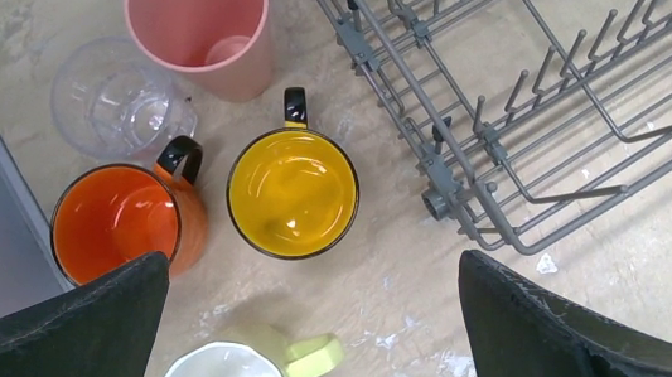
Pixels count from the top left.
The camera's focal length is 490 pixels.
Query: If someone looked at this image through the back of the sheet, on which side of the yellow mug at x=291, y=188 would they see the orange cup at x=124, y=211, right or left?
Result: right
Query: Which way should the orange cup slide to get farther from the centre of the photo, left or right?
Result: left
